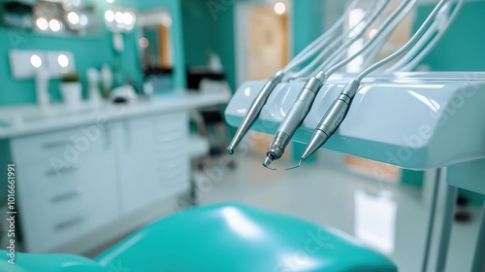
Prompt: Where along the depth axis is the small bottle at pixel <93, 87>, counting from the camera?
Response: Roughly 197.5 centimetres.

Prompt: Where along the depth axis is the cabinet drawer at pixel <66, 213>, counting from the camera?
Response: Roughly 156.7 centimetres.

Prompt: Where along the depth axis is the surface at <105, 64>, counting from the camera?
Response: Roughly 212.8 centimetres.

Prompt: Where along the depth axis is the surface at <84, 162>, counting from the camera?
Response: Roughly 160.9 centimetres.

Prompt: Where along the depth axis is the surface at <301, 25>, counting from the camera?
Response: Roughly 275.4 centimetres.

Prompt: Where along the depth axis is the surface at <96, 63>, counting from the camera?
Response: Roughly 209.8 centimetres.

